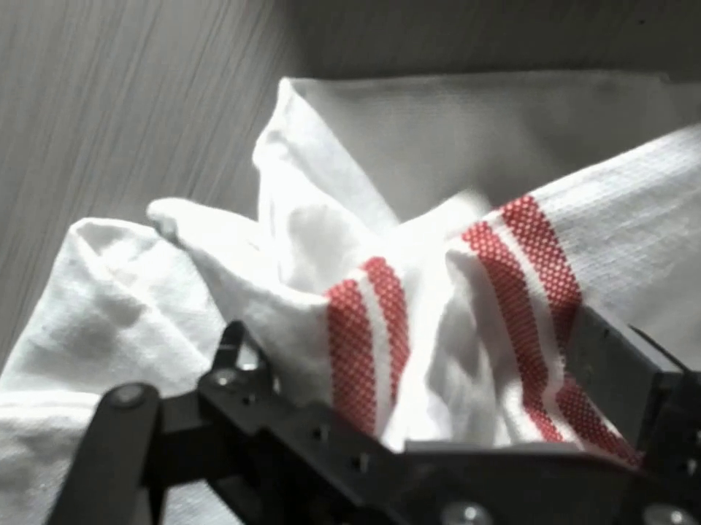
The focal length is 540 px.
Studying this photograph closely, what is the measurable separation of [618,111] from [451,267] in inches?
3.24

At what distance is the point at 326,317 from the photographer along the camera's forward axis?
129mm

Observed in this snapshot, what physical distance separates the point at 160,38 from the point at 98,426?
0.14 meters

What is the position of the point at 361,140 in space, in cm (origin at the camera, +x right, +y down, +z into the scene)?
(0.4, -4.1, 18.2)

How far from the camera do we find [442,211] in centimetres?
17.6

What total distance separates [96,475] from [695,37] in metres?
0.20

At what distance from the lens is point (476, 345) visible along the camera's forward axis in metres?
0.15

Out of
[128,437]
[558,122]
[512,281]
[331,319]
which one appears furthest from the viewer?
[558,122]

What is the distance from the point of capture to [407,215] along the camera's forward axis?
0.19 meters

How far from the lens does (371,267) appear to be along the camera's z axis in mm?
137

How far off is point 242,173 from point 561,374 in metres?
0.12

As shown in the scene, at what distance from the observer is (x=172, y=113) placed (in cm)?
18.4

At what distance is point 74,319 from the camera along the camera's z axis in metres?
0.19

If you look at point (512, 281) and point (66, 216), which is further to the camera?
point (66, 216)

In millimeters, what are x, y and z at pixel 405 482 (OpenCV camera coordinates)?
(8, 32, 78)

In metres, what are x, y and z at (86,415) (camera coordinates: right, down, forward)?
(-0.099, 0.058, 0.196)

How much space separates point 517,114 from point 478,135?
14 mm

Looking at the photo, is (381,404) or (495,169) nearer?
(381,404)

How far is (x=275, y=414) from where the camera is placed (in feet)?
0.33

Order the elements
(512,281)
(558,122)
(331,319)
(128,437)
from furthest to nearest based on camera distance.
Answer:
(558,122) → (512,281) → (331,319) → (128,437)

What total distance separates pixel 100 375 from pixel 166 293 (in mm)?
42

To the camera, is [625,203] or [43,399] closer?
[625,203]

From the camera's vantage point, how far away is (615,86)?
0.581 ft
